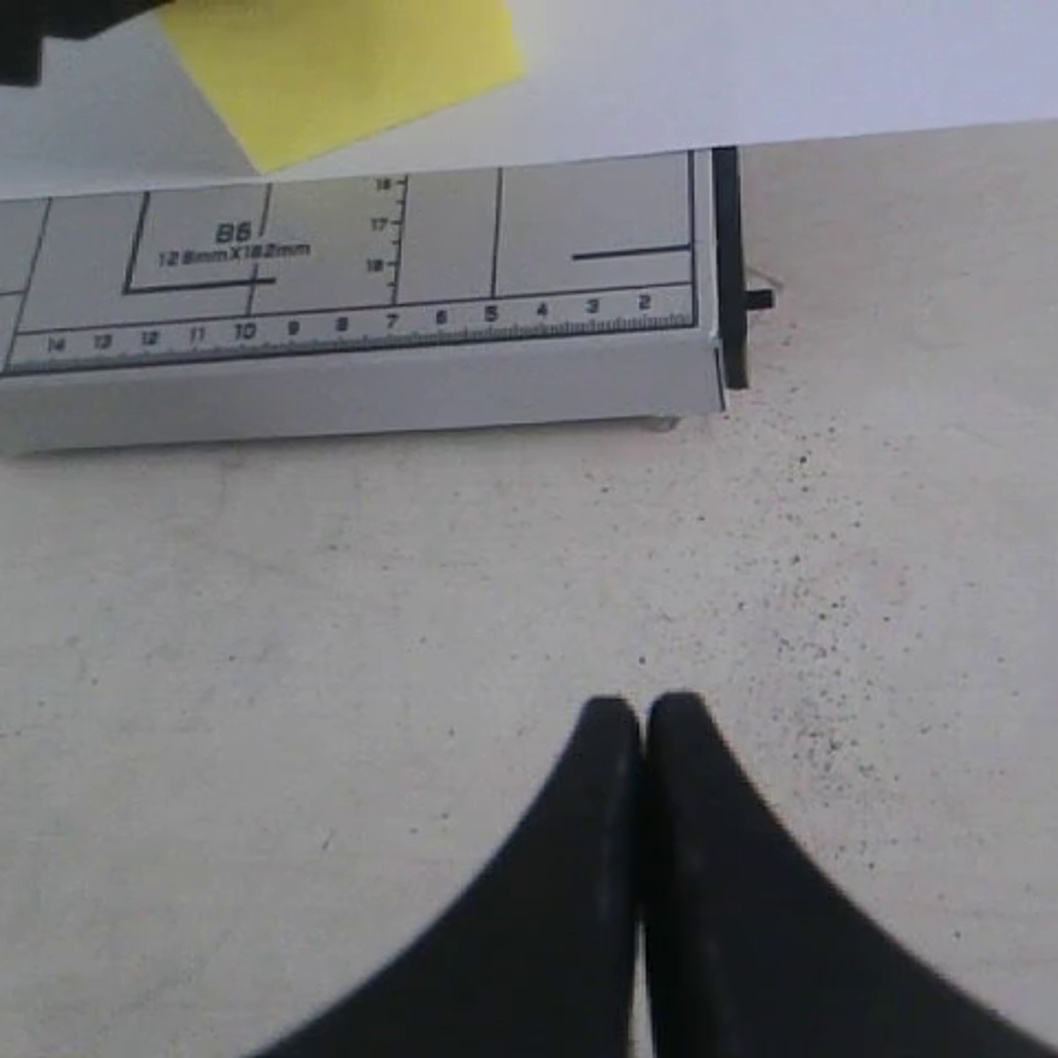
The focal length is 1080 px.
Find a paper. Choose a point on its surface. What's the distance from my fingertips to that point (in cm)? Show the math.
Where the fingertips would meet: at (643, 772), depth ~ 12.0 cm
Paper: at (303, 78), depth ~ 21.6 cm
Forward = object depth - fingertip depth = 21.6 - 12.0 = 9.6 cm
Right of the fingertips ~ -6.8 cm
Down from the fingertips ~ -11.2 cm
Distance = sqrt(forward**2 + right**2 + down**2) = sqrt(9.6**2 + (-6.8)**2 + (-11.2)**2) = 16.2 cm
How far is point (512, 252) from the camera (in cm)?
21.7
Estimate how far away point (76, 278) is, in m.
0.23
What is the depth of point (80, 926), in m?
0.21
